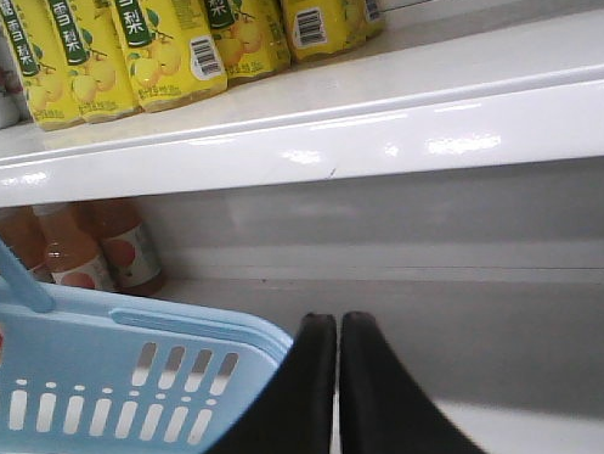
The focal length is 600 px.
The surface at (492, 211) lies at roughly 65.1cm from the camera.
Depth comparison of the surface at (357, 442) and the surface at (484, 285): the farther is the surface at (484, 285).
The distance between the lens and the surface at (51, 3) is 46.4cm.
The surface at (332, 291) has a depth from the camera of 78.1cm.
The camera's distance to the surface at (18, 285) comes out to 31.5cm.
